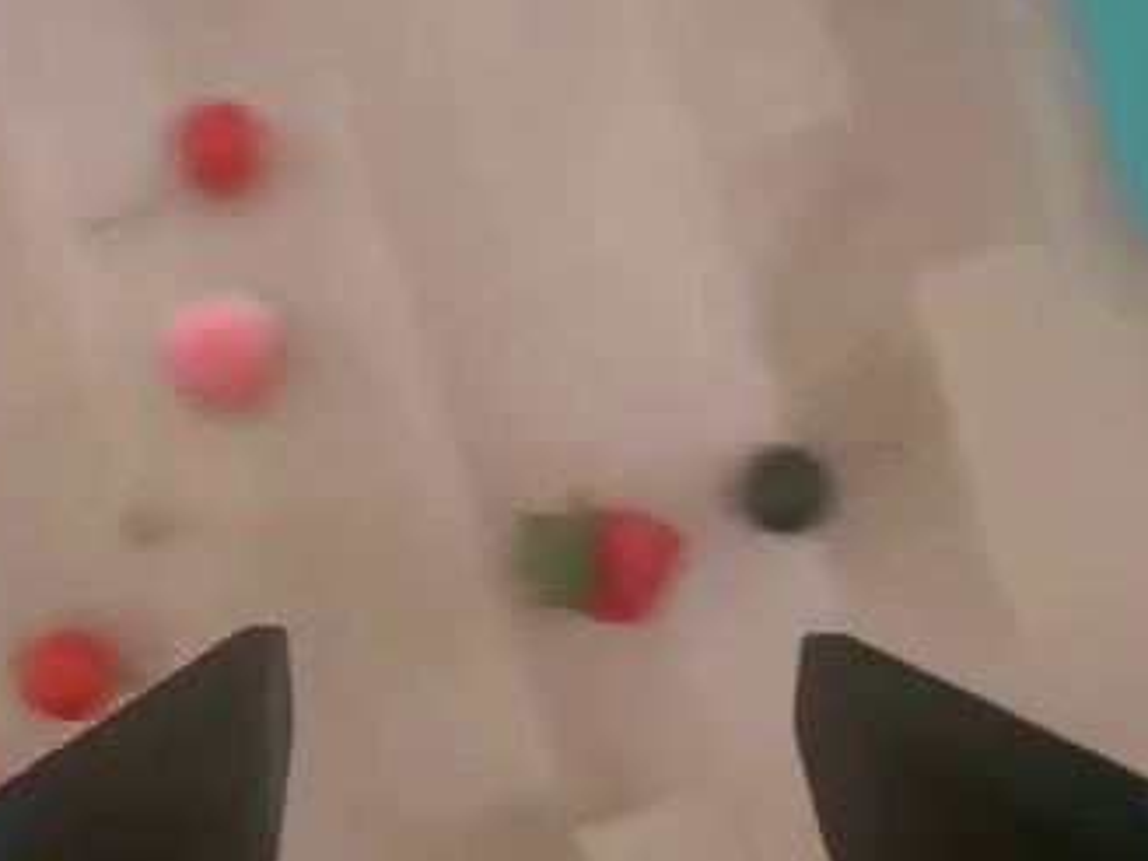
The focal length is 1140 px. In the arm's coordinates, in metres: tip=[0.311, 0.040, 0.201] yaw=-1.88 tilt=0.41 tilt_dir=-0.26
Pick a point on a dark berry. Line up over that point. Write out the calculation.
Dark berry: pixel (785, 484)
Where the gripper would land: (512, 614)
Error right in the image ≈ 0.074 m
Error up in the image ≈ 0.036 m
Image right, in the arm's axes = (cos(yaw), sin(yaw)) = (cos(-1.88), sin(-1.88)) = (-0.304, -0.953)
Image up, in the arm's axes = (-sin(yaw), cos(yaw)) = (0.953, -0.304)
Move = error right × image right + error up × image up = 0.074 × (-0.304, -0.953) + 0.036 × (0.953, -0.304) = (0.012, -0.081) m
Target = tip + move = (0.311, 0.040) + (0.012, -0.081) = (0.323, -0.041) m
Distance to move = √(0.012² + (-0.081)²) = 0.082 m
Lined up before moving (within 0.02 m)? 0.082 ≥ 0.02, so no
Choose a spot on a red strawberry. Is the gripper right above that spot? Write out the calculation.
Red strawberry: pixel (603, 558)
Where the gripper would land: (512, 614)
Error right in the image ≈ 0.023 m
Error up in the image ≈ 0.016 m
Image right, in the arm's axes = (cos(yaw), sin(yaw)) = (cos(-1.88), sin(-1.88)) = (-0.304, -0.953)
Image up, in the arm's axes = (-sin(yaw), cos(yaw)) = (0.953, -0.304)
Move = error right × image right + error up × image up = 0.023 × (-0.304, -0.953) + 0.016 × (0.953, -0.304) = (0.008, -0.027) m
Target = tip + move = (0.311, 0.040) + (0.008, -0.027) = (0.319, 0.013) m
Distance to move = √(0.008² + (-0.027)²) = 0.028 m
Lined up (within 0.02 m)? 0.028 ≥ 0.02, so no
